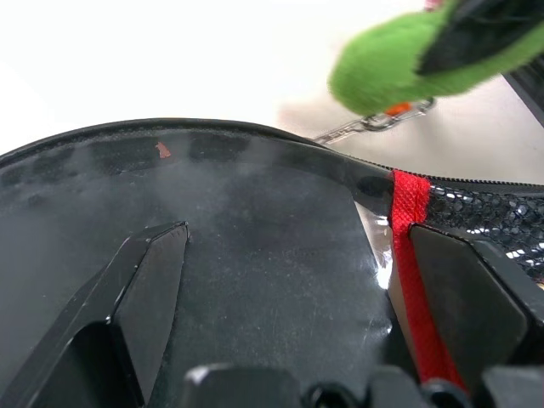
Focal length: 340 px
**Question:** Of the two, point <235, 134> and point <440, 272>, which one is farther back?
**Answer:** point <235, 134>

**Question:** What's the camera depth reading for point <349, 308>? Report lengths in centimeters. Leave out the unit.
**Answer:** 10.0

**Question:** Depth estimate for point <328, 358>, please. Report lengths in centimeters. Leave out the unit.
**Answer:** 9.2

**Question:** Can you tell how far point <391, 269> is from the camera? Report lengths in centimeters. Leave out the unit.
**Answer:** 10.5

**Question:** From this vantage point, how far off is point <173, 128>? Report lengths in centimeters. Leave out the unit.
**Answer:** 12.4

**Question:** Distance from camera to point <488, 308>: does it exceed 10 centimeters?
**Answer:** no

**Question:** From point <328, 358>, how far is point <391, 269>? Report lengths in centimeters. Leave out the unit.
**Answer:** 3.4

**Question:** how far point <349, 308> from point <440, 272>
Report lengths in centimeters. Leave out the unit.
**Answer:** 2.8

